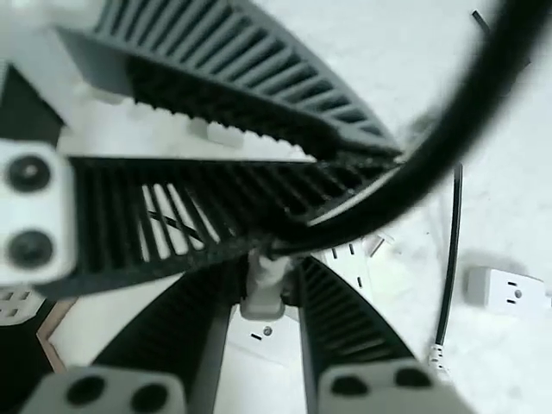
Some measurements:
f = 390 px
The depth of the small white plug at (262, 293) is twelve centimetres.
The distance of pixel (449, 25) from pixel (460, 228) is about seventeen centimetres.
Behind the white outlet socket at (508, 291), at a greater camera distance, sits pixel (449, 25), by seven centimetres.
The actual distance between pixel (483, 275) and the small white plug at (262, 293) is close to twenty centimetres.
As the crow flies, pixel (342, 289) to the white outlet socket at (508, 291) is twenty centimetres.
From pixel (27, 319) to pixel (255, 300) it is eighteen centimetres.
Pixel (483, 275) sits twenty-six centimetres from the camera.
